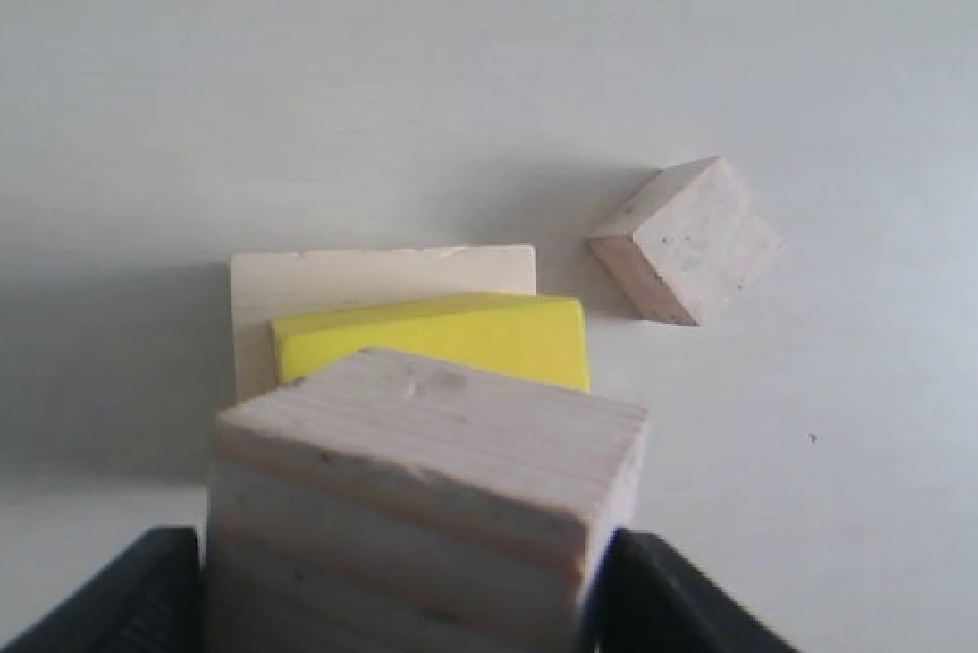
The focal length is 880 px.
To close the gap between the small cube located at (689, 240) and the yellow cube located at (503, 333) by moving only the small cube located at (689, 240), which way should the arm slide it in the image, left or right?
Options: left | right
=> left
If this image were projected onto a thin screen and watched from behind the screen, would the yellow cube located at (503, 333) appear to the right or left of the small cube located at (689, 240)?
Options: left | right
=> right
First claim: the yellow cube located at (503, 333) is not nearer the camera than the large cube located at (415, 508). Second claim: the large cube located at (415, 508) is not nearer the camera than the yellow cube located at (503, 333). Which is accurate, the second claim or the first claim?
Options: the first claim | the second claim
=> the first claim
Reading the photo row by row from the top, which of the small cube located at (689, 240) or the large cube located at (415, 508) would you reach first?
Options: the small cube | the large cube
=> the small cube
